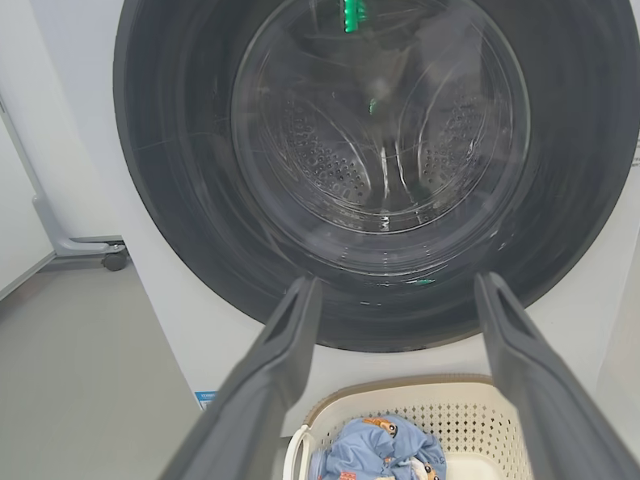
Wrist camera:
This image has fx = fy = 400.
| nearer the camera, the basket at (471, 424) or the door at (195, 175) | door |
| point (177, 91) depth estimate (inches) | 15 |
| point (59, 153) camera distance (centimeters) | 116 |
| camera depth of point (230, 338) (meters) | 0.54 |
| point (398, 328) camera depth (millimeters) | 460 |
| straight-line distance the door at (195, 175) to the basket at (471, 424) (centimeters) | 48 |
